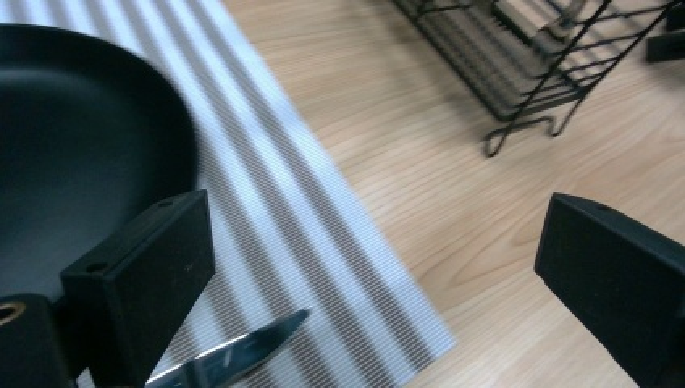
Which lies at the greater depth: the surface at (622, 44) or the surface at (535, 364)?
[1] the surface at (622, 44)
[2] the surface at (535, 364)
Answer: 1
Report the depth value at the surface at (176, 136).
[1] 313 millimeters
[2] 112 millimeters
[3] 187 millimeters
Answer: 3
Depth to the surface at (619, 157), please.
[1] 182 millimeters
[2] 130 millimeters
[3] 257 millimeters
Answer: 3
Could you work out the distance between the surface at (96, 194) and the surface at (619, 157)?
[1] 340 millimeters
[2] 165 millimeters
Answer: 1
